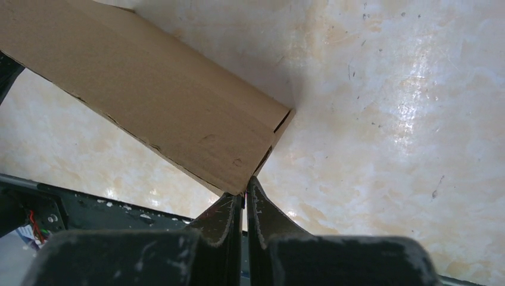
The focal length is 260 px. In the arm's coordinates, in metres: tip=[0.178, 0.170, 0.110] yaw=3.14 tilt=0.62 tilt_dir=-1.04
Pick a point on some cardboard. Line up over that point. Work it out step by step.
Cardboard: at (205, 120)
Going straight down, the gripper lands at: (284, 132)
Offset right in the picture ≈ -0.017 m
Offset up in the picture ≈ 0.036 m
Picture right, in the arm's axes = (cos(yaw), sin(yaw)) = (cos(3.14), sin(3.14)) = (-1.000, 0.002)
Picture up, in the arm's axes = (-sin(yaw), cos(yaw)) = (-0.002, -1.000)
Move = offset right × picture right + offset up × picture up = -0.017 × (-1.000, 0.002) + 0.036 × (-0.002, -1.000) = (0.017, -0.036) m
Goal = tip + move = (0.178, 0.170) + (0.017, -0.036) = (0.195, 0.134) m
Length of the move = √(0.017² + (-0.036)²) = 0.040 m
Lined up before the move (within 0.02 m)? 0.040 ≥ 0.02, so no
